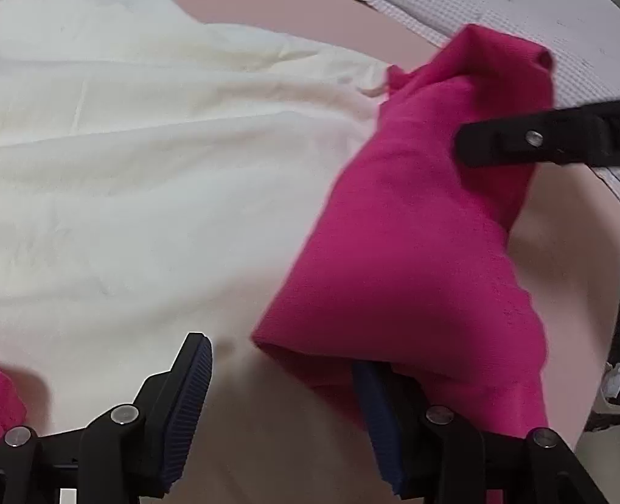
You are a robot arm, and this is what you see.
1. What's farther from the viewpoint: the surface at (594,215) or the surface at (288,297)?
It would be the surface at (594,215).
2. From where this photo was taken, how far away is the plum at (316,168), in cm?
There isn't a plum in this view.
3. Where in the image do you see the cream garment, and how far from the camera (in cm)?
(72,145), 15.5 centimetres
